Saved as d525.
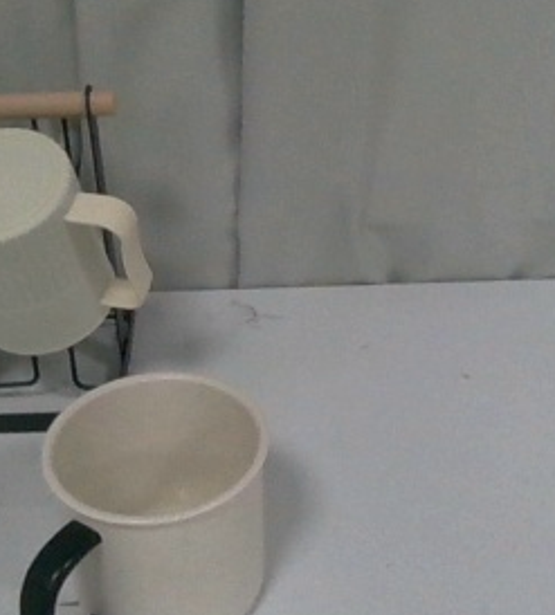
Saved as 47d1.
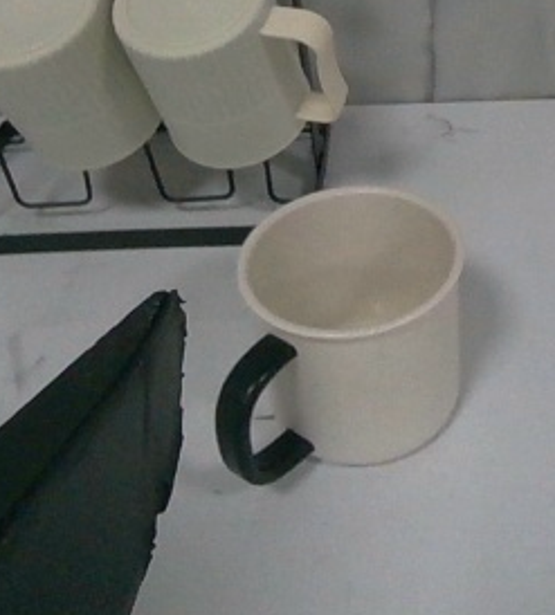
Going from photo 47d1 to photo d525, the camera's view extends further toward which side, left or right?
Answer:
right
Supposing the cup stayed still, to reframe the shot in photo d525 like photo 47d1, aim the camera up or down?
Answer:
down
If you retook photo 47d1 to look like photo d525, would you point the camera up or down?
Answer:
up
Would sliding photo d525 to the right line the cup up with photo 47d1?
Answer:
yes
